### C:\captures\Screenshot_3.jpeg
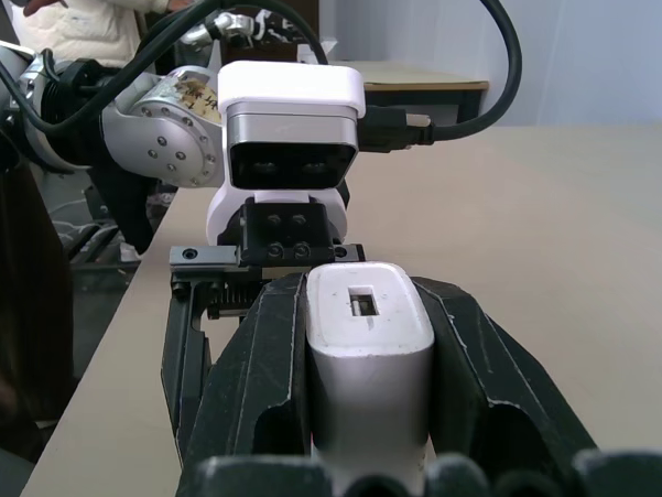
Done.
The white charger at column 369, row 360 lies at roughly 69 millimetres from the camera.
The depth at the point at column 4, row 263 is 749 millimetres.
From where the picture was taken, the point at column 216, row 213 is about 187 millimetres away.
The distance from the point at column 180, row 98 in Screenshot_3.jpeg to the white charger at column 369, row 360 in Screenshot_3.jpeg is 209 millimetres.
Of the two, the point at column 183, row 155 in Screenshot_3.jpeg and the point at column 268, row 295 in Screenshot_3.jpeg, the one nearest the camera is the point at column 268, row 295 in Screenshot_3.jpeg.
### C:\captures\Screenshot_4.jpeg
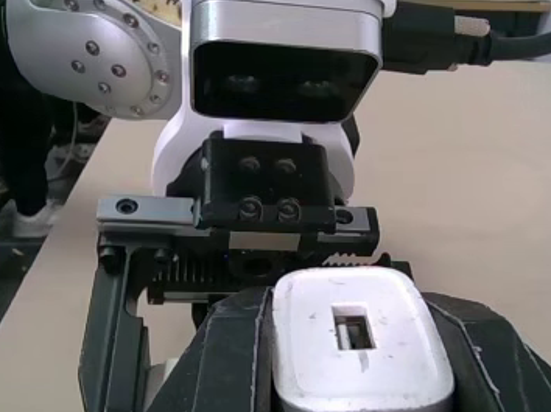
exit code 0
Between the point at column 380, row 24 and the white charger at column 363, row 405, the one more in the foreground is the white charger at column 363, row 405.
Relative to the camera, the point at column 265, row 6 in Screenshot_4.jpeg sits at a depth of 126 millimetres.
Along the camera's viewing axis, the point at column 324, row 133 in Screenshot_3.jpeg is 133 millimetres out.
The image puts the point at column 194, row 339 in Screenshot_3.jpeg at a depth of 145 millimetres.
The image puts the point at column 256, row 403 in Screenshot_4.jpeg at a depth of 64 millimetres.
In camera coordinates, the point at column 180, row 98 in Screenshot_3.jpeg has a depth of 231 millimetres.
